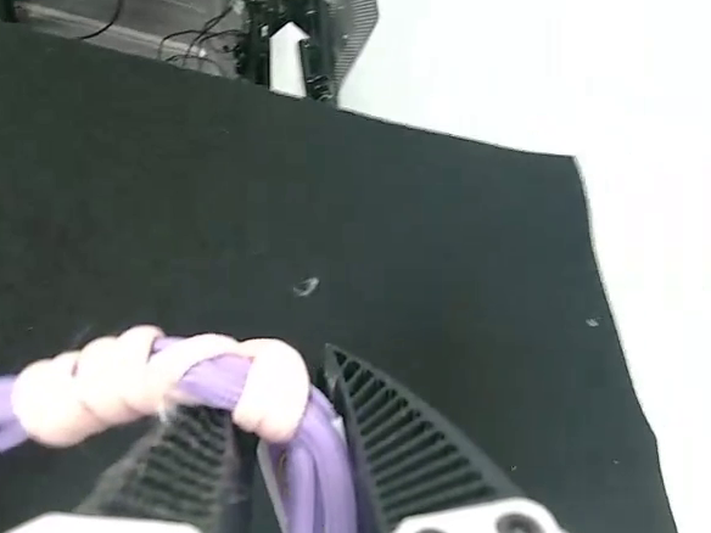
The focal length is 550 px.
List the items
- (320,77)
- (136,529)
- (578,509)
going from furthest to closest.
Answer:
(320,77) → (578,509) → (136,529)

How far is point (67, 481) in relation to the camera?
0.299 m

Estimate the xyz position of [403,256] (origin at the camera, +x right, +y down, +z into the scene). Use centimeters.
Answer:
(3.9, -0.8, 44.4)

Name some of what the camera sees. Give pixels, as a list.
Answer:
- cord (281, 387)

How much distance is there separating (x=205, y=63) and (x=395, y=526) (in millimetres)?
1607

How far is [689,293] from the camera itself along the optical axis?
52.5 cm

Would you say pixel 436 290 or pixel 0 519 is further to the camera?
pixel 436 290

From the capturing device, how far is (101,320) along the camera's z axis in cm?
32.8

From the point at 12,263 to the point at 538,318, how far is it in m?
0.392

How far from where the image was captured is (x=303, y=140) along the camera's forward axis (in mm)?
450

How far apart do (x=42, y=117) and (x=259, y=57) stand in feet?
3.825

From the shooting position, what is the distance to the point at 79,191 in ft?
1.157

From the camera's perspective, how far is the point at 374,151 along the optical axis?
47.8 centimetres

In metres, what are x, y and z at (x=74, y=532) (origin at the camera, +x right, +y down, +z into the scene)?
(-0.038, 0.036, 0.073)

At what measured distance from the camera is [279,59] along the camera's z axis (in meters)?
1.394

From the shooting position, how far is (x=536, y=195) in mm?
537

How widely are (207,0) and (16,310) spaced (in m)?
1.544

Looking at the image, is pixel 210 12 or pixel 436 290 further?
pixel 210 12
